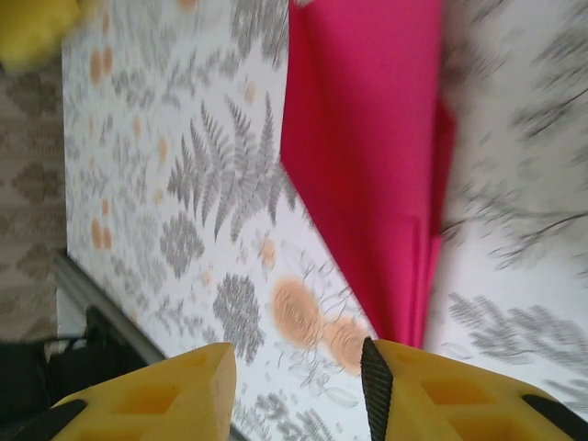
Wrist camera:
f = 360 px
Relative to the camera, the spot at (249, 356) sits at a depth of 0.250 m.
The estimated depth of the spot at (379, 53) from the camera is 0.149 m.
In this photo, of the spot at (45, 63) and the spot at (45, 379), the more distant one is the spot at (45, 63).
Weighing the spot at (228, 230) against the spot at (542, 128) for camera distance, the nearer is the spot at (542, 128).
The direct distance between the spot at (180, 284) and the spot at (379, 53) works out to 0.246 m.
From the spot at (542, 128) to the spot at (45, 379) it is 0.464 m.
The depth of the spot at (180, 284) is 0.311 m.
